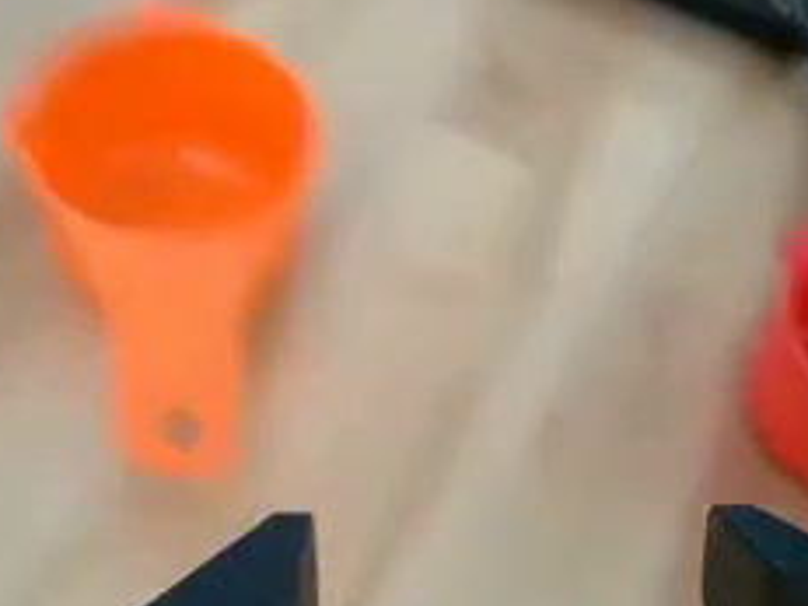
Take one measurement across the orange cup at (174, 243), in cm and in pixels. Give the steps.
Real size ≈ 6.5 cm
Opposite edges: (78, 280), (301, 197)
Apparent size = sqrt((301 - 78)^2 + (280 - 197)^2) = 238 px
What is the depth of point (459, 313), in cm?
37.5
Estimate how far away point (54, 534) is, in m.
0.315
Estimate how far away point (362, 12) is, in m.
0.447
